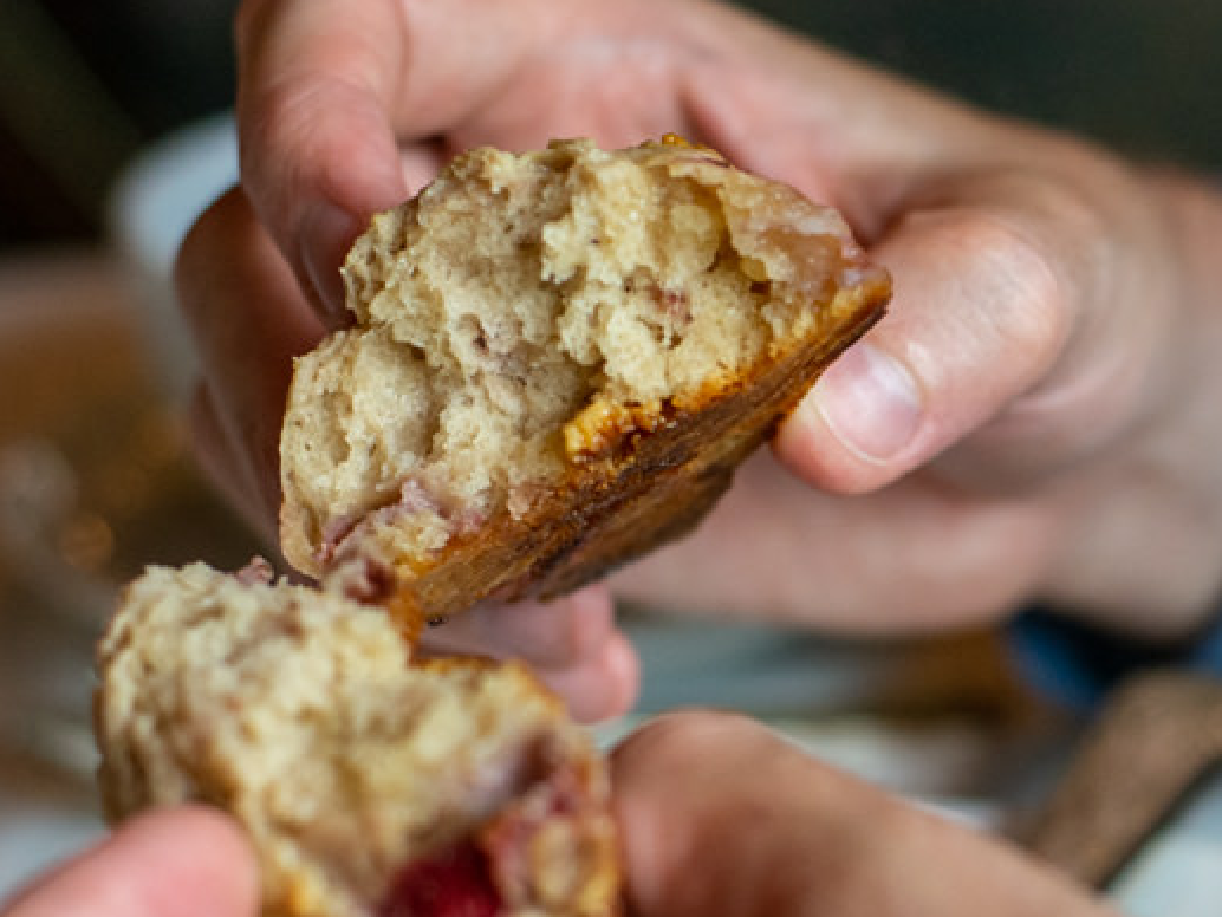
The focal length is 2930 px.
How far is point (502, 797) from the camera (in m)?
0.251
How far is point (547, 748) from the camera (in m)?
0.252
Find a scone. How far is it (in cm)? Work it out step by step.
Pixel: (554, 367)
Edges: (280, 532), (833, 211)
Span in pixels = √((833 − 280)² + (532 − 211)²) = 639 px
True span ≈ 6.3 cm
Depth = focal length × true span / span in pixels = 2930 × 6.3 / 639 = 28.9 cm
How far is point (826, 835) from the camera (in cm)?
24.6
